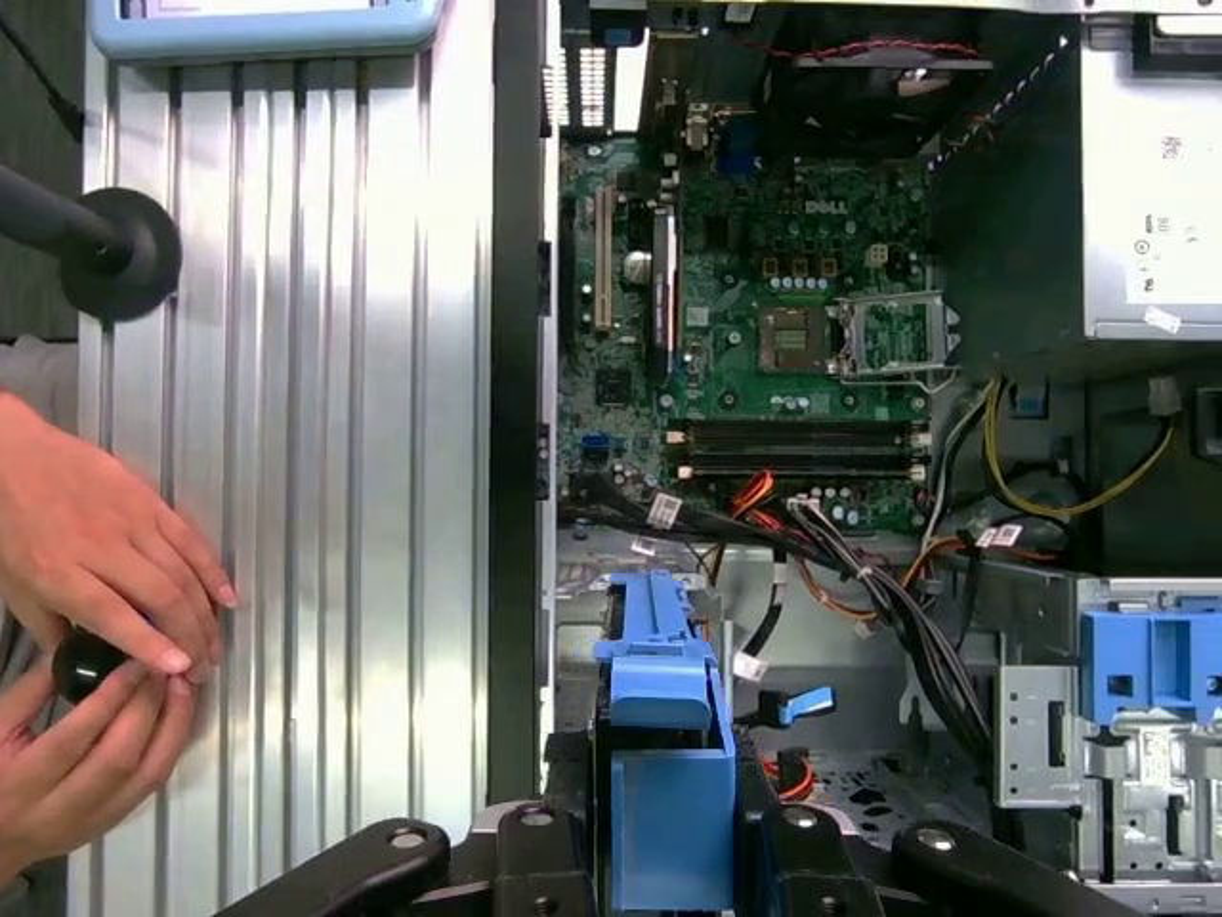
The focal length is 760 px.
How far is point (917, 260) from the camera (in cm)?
47.0
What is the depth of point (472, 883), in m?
0.103
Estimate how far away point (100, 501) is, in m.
0.431
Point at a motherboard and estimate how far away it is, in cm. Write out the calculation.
Location: (753, 319)
Edge pixels: (734, 491), (760, 167)
Size in pixels = sqrt((760 - 734)**2 + (491 - 167)**2) = 325 px
Actual size ~ 20.2 cm
Depth = focal length * actual size / size in pixels = 760 * 20.2 / 325 = 47.2 cm
